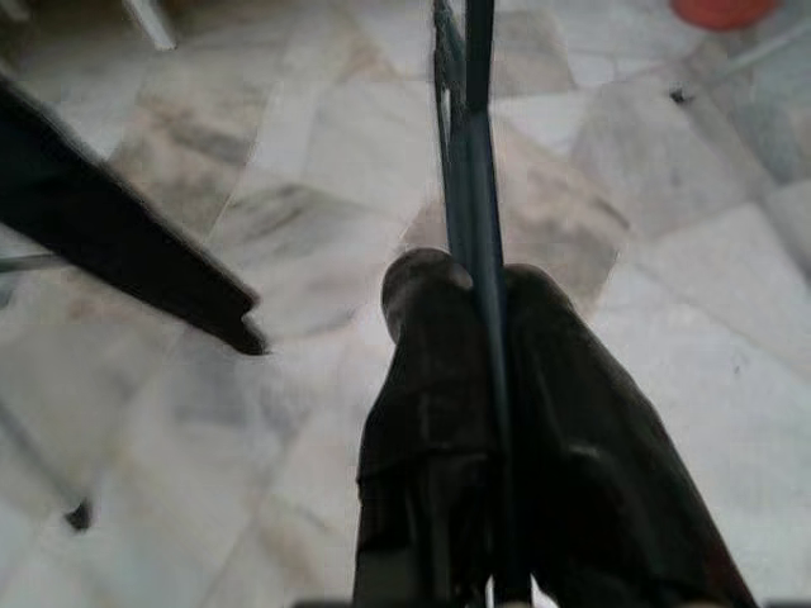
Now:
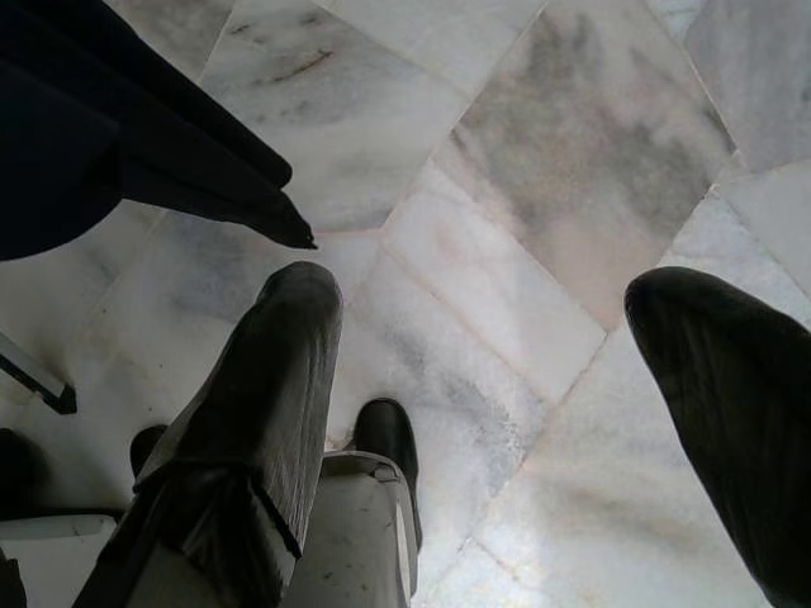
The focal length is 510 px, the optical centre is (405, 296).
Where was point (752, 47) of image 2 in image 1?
[622, 156]
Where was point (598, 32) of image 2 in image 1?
[501, 164]
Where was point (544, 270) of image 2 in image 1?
hidden
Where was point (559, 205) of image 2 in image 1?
hidden
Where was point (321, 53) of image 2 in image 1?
[294, 211]
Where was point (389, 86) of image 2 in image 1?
[347, 225]
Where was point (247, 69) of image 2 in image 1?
[240, 230]
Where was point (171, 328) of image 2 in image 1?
[172, 434]
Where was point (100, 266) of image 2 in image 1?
[118, 390]
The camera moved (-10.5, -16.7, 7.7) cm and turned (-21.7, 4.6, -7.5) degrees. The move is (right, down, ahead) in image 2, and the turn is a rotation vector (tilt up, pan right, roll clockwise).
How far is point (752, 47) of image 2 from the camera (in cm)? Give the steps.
Match in image 1: (622, 156)
Lens distortion: small
Corrected for the turn = (622, 156) rotated by (21.7, -4.6, 7.5) degrees = (643, -43)
Shift in x = 643 - 752 = -109 px
Pixels from centre = 643 - 405 = 238 px
Depth = (focal length * move right - pixels from centre * move ahead) / shift = (510 * (-10.5) - 238 * 7.7) / (-109) = (-5355 - 1832.6) / (-109) = -7187.6 / (-109) = 65.9 cm
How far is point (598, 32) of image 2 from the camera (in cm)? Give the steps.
Match in image 1: (501, 164)
Lens distortion: small
Corrected for the turn = (501, 164) rotated by (21.7, -4.6, 7.5) degrees = (506, -58)
Shift in x = 506 - 598 = -92 px
Pixels from centre = 506 - 405 = 101 px
Depth = (focal length * move right - pixels from centre * move ahead) / shift = (510 * (-10.5) - 101 * 7.7) / (-92) = (-5355 - 777.7) / (-92) = -6132.7 / (-92) = 66.7 cm
